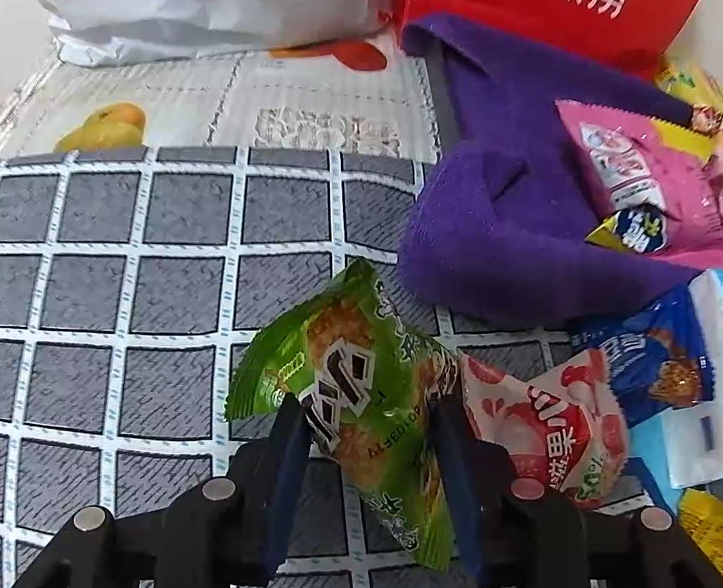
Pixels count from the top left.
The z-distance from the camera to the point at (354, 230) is 0.183 metres.
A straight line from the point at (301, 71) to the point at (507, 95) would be 0.138 metres long.
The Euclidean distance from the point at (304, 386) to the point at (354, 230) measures 0.087 metres.
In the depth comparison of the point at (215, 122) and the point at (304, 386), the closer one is the point at (304, 386).
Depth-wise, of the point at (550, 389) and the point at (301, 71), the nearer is the point at (550, 389).
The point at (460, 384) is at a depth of 0.126 metres.
